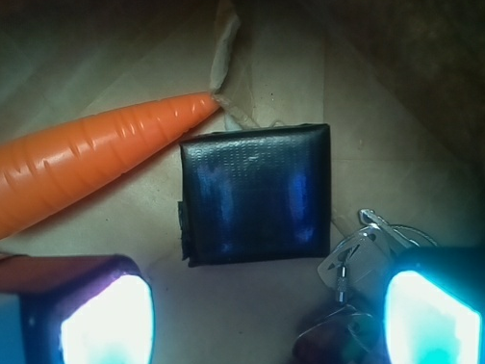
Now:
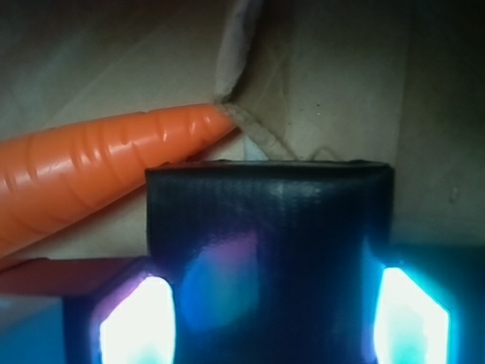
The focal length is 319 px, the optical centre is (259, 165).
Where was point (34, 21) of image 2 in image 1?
[59, 42]
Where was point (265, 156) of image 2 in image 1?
[240, 128]
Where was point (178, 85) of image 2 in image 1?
[175, 85]
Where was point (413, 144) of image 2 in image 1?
[332, 115]
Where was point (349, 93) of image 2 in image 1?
[290, 85]
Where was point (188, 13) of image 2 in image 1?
[178, 35]
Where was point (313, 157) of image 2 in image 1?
[272, 126]
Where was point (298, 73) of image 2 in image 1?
[257, 74]
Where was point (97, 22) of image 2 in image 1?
[110, 43]
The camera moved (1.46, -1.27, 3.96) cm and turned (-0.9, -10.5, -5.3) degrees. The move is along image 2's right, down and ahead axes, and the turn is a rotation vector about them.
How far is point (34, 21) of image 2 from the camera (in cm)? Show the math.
Same point in image 1: (59, 42)
Lens distortion: too large to triangulate
Depth by eye ≈ 8.2 cm
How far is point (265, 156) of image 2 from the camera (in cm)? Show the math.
Same point in image 1: (240, 128)
Lens distortion: small
Without the rotation = (240, 128) rotated by (0.9, 10.5, 5.3) degrees = (302, 124)
Shift in x = 302 − 265 = 37 px
Pixels from centre = 302 − 259 = 43 px
Depth = (focal length × move right − pixels from centre × move ahead) ÷ shift = (319 × 1.46 − 43 × 3.96) ÷ 37 = (465.74 − 170.28) ÷ 37 = 295.46 ÷ 37 = 8.0 cm
